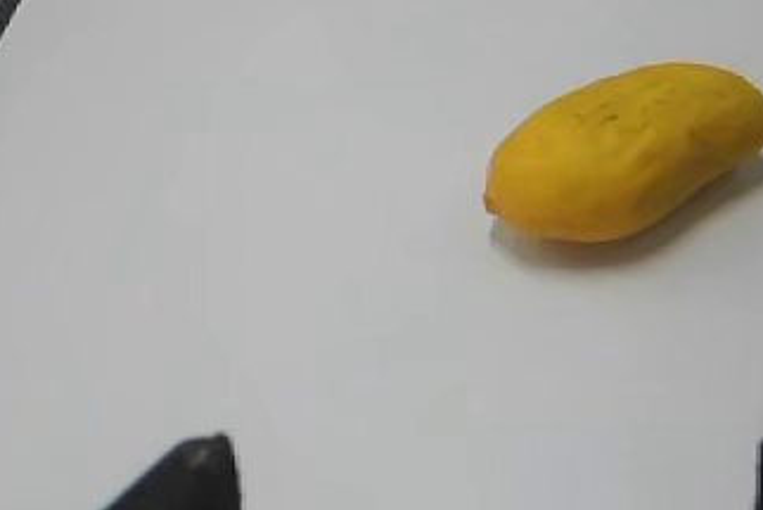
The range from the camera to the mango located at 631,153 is 43.8 cm.
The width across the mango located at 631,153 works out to 6.2 cm.
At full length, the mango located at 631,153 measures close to 11.9 cm.
